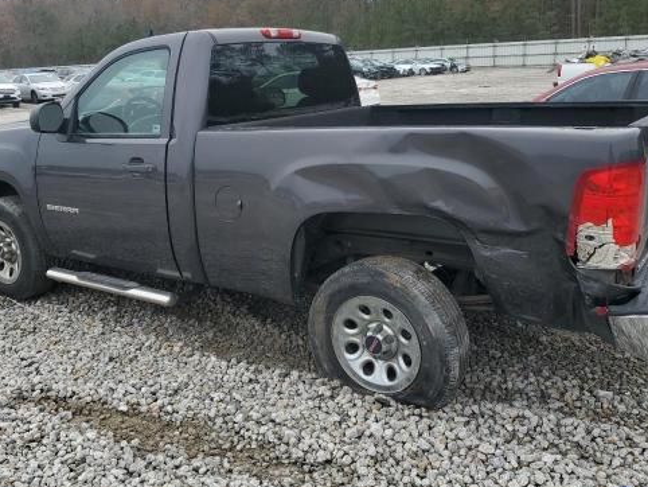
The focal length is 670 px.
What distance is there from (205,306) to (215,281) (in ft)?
3.25

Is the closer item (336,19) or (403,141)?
(403,141)

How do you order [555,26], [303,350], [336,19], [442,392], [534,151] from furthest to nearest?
[336,19], [555,26], [303,350], [442,392], [534,151]

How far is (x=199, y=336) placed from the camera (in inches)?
175

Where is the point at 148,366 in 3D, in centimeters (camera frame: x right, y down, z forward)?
(-106, 74, 407)

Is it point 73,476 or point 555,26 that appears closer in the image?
point 73,476

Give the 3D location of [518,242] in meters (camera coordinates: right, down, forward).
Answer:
(0.84, 0.00, 2.92)

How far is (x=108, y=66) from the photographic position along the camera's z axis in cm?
430

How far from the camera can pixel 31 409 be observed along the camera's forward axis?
3.62 meters

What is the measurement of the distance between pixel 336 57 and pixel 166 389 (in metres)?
2.63

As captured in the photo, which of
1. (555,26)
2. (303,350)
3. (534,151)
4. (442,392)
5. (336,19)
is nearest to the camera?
(534,151)

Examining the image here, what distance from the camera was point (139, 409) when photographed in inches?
142

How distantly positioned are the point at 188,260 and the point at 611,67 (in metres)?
6.56

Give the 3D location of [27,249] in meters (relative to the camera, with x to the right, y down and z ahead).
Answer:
(-2.17, 0.04, 4.89)

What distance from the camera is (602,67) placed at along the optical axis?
8.42 m

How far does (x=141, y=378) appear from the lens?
3.92m

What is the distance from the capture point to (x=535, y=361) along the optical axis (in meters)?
3.94

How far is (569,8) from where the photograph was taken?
62.5 metres

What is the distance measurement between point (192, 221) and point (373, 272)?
1.15 meters

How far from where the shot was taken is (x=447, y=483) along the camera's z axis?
2.91 meters

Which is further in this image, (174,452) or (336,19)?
(336,19)

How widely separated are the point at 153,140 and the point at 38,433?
68.3 inches

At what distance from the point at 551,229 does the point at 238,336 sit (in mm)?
2307
